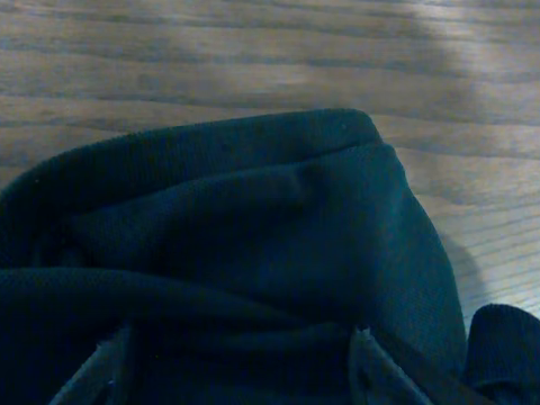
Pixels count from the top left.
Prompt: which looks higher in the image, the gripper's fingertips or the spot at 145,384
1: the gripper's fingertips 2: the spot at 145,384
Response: 1

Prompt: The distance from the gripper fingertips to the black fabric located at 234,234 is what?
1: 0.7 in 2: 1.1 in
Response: 2

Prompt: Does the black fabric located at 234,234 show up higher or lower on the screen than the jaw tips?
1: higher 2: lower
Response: 1

